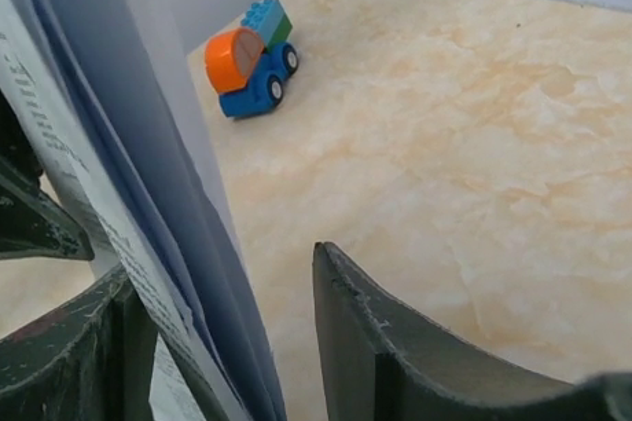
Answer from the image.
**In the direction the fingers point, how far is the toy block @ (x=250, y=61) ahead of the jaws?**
13.9 in in the pointing direction.

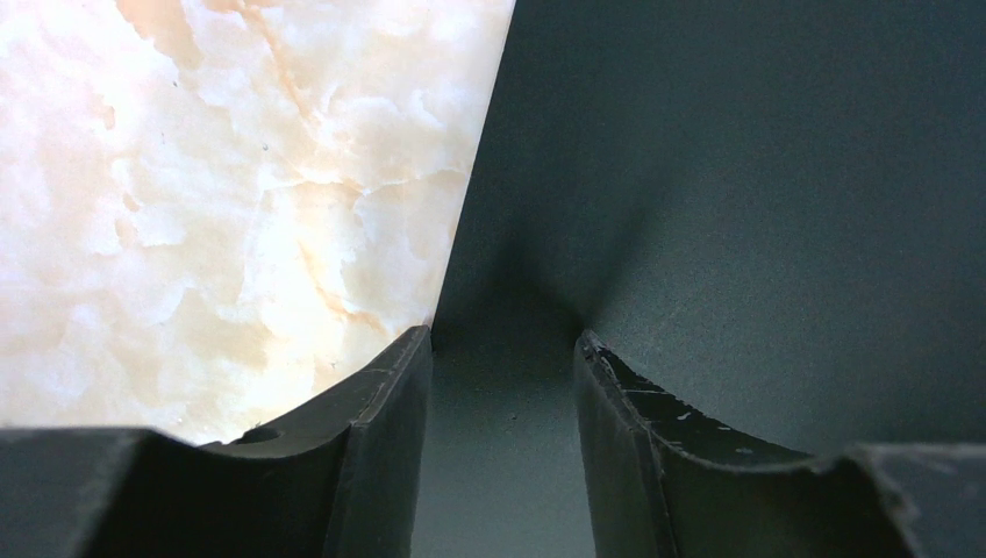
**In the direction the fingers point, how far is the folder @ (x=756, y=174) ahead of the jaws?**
1.3 in in the pointing direction.

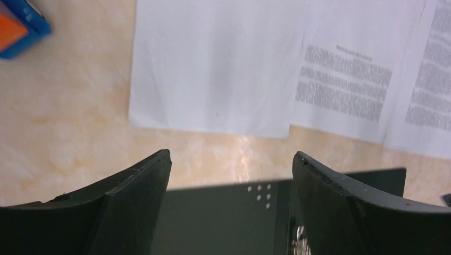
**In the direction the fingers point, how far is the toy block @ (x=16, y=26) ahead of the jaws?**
4.0 in in the pointing direction.

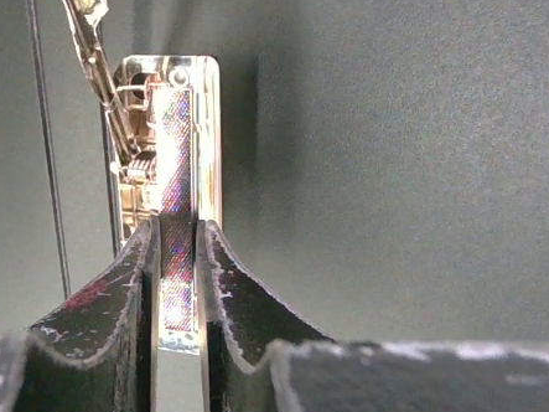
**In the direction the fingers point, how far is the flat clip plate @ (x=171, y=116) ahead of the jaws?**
0.9 in in the pointing direction.

